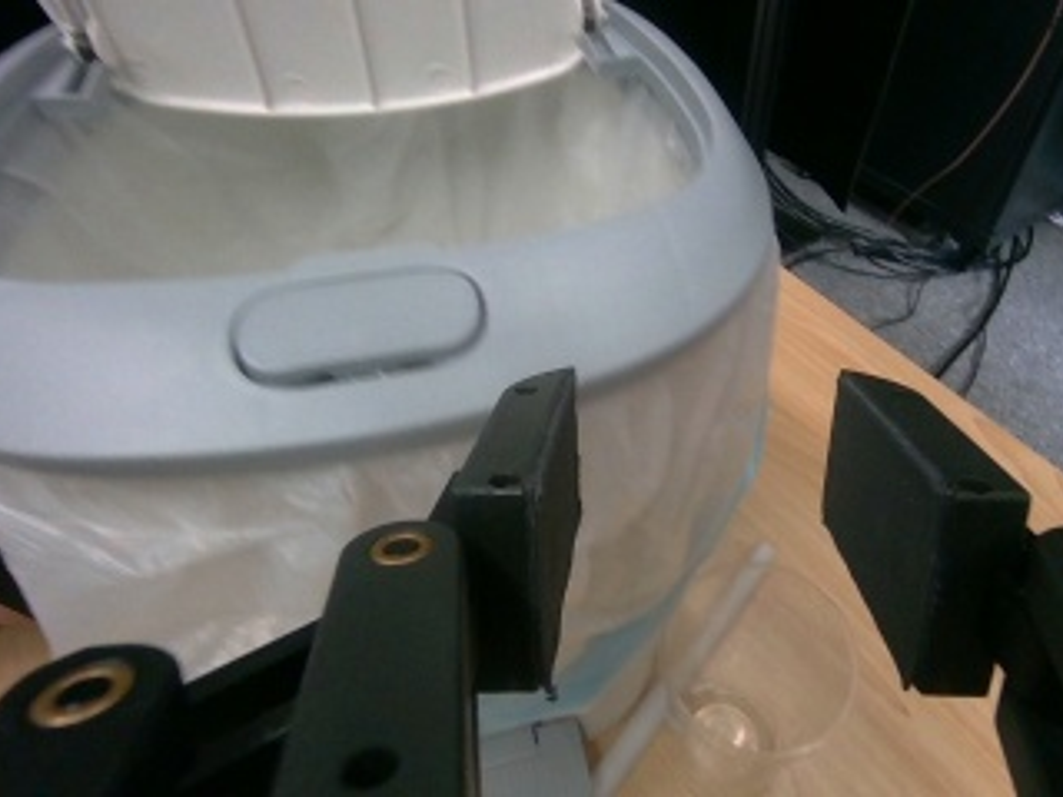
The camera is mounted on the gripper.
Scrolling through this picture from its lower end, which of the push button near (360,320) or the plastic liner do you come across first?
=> the plastic liner
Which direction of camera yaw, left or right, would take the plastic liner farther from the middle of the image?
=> right
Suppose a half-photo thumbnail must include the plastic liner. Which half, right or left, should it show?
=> left
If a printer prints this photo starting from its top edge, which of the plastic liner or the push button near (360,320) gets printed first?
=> the push button
